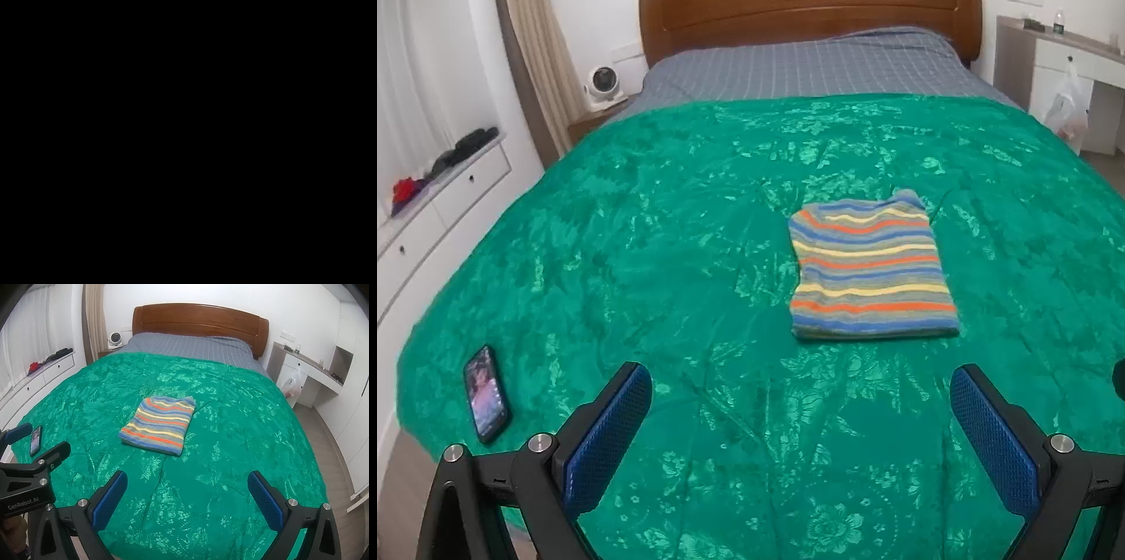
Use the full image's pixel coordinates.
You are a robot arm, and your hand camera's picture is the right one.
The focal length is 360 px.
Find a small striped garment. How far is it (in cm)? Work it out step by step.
Position in the image: (870, 268)
Endpoints: (799, 268), (941, 262)
Apparent span = √((941 − 799)² + (268 − 262)²) = 142 px
Actual span ≈ 17.8 cm
Distance = focal length × actual span ÷ apparent span = 360 × 17.8 ÷ 142 = 45.1 cm
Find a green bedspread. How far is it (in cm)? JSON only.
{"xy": [664, 238], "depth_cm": 54.5}
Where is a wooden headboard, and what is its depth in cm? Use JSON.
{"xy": [809, 3], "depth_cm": 144.3}
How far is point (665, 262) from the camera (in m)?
0.503
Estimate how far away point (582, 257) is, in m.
0.535
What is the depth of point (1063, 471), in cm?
5.3
